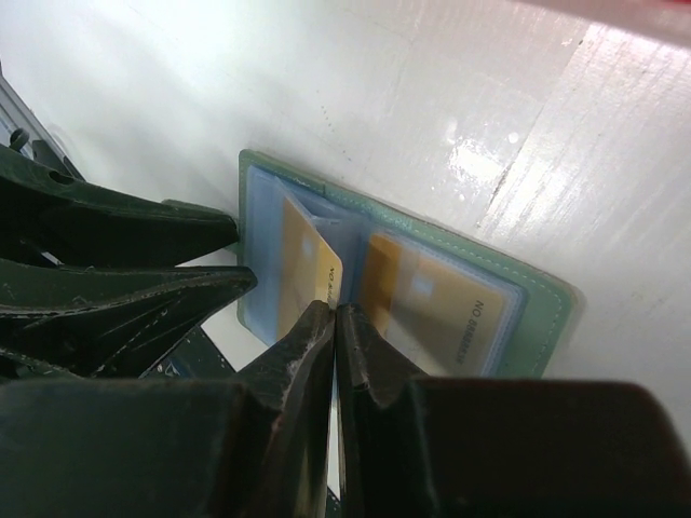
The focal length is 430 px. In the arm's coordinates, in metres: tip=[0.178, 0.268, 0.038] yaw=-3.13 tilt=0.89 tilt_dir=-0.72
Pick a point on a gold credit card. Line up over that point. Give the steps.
Gold credit card: at (437, 313)
Where the gripper would land: (382, 287)
Offset right in the picture ≈ 0.025 m
Offset up in the picture ≈ -0.002 m
Picture right, in the arm's axes = (cos(yaw), sin(yaw)) = (cos(-3.13), sin(-3.13)) = (-1.000, -0.012)
Picture up, in the arm's axes = (-sin(yaw), cos(yaw)) = (0.012, -1.000)
Move = offset right * picture right + offset up * picture up = 0.025 * (-1.000, -0.012) + (-0.002) * (0.012, -1.000) = (-0.025, 0.002) m
Goal = tip + move = (0.178, 0.268) + (-0.025, 0.002) = (0.153, 0.270) m
Length of the move = sqrt((-0.025)^2 + 0.002^2) = 0.025 m
Lined up before the move (within 0.02 m)? 0.025 >= 0.02, so no
